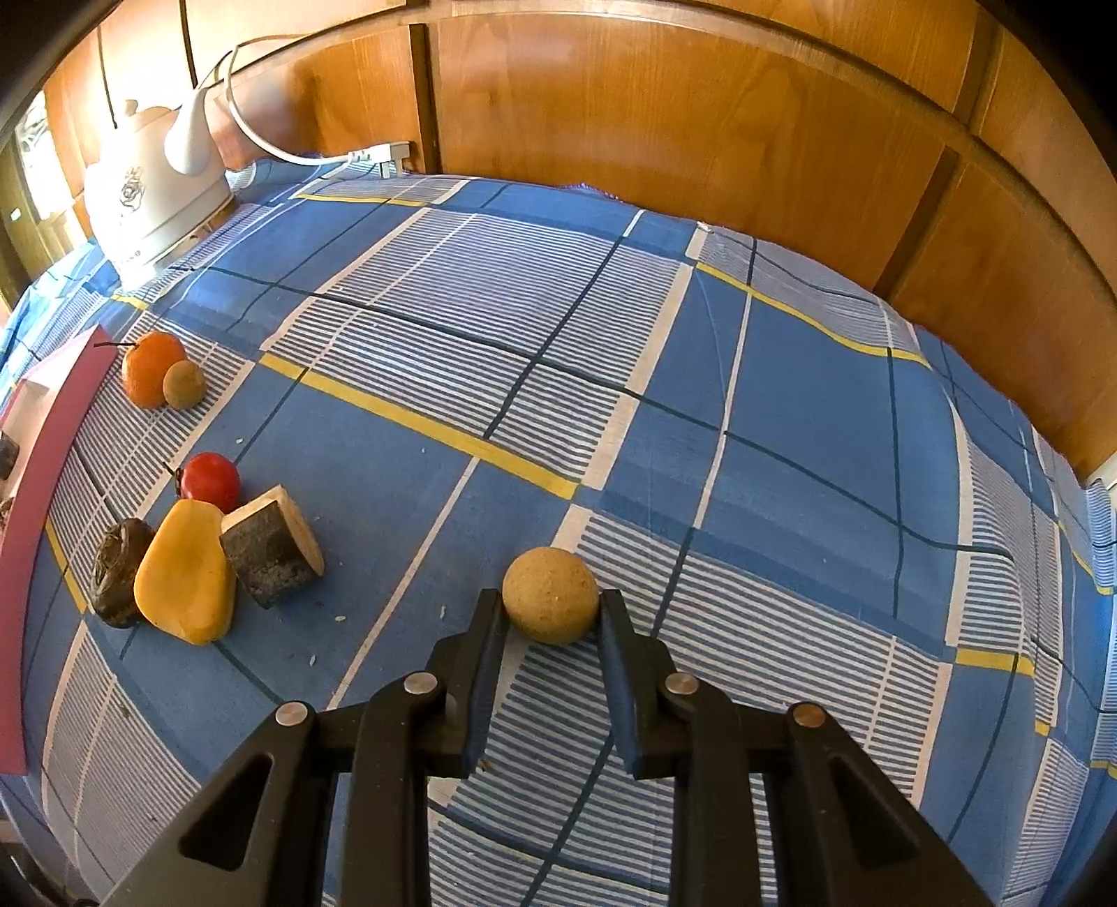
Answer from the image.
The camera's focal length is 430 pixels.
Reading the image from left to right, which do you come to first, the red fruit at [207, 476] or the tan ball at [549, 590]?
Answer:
the red fruit
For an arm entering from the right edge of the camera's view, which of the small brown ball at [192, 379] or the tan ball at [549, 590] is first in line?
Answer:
the tan ball
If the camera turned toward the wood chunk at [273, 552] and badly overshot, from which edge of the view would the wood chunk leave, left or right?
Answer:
right
